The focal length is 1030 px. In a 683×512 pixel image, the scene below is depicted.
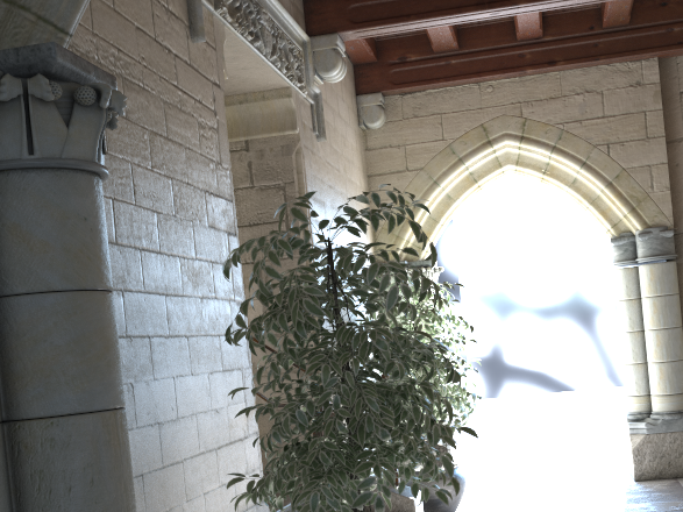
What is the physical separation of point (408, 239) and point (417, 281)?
4290 millimetres

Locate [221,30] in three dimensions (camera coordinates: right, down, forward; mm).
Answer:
(-494, -928, 4447)

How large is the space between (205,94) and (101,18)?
914mm

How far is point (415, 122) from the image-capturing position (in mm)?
7589

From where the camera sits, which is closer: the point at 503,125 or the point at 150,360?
the point at 150,360

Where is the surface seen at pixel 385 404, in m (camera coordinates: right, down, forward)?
(0.13, 0.44, 3.05)

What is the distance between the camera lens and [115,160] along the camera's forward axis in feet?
10.4

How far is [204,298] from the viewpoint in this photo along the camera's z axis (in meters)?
3.78

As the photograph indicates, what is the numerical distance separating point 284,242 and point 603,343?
6.52 metres

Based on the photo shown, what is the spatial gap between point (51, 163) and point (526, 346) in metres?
7.57

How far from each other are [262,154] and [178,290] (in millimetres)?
2232

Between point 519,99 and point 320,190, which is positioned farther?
point 519,99

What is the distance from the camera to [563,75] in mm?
7396

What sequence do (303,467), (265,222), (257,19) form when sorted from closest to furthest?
1. (303,467)
2. (257,19)
3. (265,222)

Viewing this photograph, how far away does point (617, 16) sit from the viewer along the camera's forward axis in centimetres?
699

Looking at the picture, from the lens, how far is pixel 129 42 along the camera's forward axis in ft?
11.2

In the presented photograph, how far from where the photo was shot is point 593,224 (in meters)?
9.10

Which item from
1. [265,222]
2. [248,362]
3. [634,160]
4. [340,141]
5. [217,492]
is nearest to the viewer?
[217,492]

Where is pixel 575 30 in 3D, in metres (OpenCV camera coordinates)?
(1.62, -1.55, 7.26)

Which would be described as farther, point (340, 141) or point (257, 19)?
point (340, 141)

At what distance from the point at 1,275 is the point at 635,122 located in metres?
6.04

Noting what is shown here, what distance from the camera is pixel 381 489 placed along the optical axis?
3177mm

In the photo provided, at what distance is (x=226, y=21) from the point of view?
4473 millimetres
